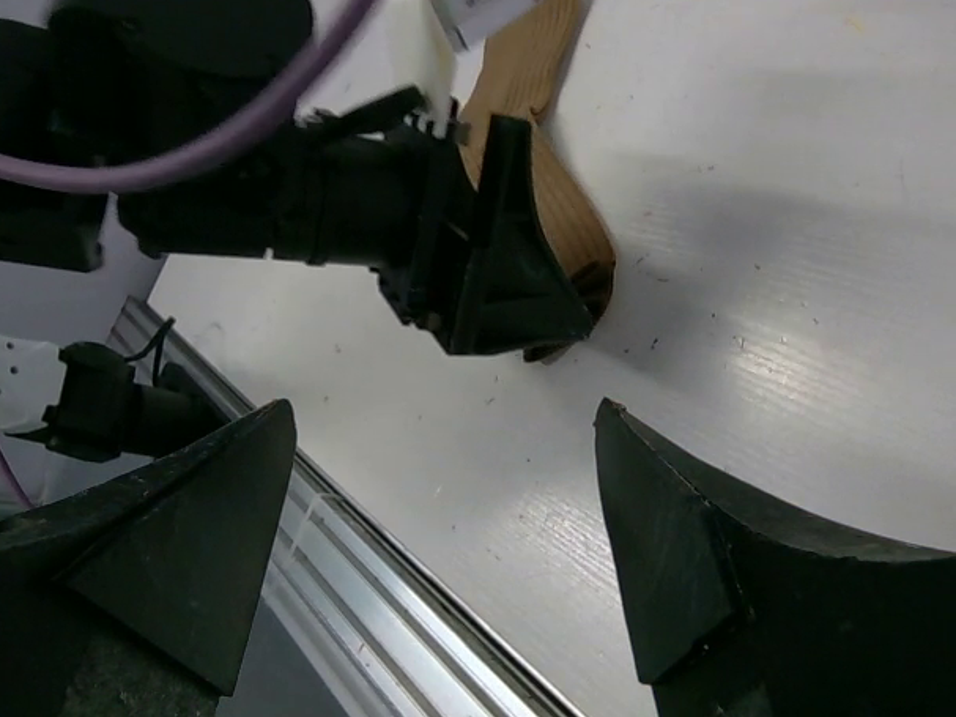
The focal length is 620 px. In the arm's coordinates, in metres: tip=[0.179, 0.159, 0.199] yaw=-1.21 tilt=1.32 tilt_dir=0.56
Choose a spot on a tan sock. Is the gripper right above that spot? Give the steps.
Tan sock: pixel (523, 57)
Where the gripper would land: (719, 496)
Offset right in the image ≈ -0.090 m
Offset up in the image ≈ 0.322 m
Image right, in the arm's axes = (cos(yaw), sin(yaw)) = (cos(-1.21), sin(-1.21)) = (0.353, -0.936)
Image up, in the arm's axes = (-sin(yaw), cos(yaw)) = (0.936, 0.353)
Move = offset right × image right + offset up × image up = -0.090 × (0.353, -0.936) + 0.322 × (0.936, 0.353) = (0.270, 0.198) m
New position = tip + move = (0.179, 0.159) + (0.270, 0.198) = (0.449, 0.357) m
Distance to move = √(0.270² + 0.198²) = 0.335 m
Lined up (within 0.02 m)? 0.335 ≥ 0.02, so no
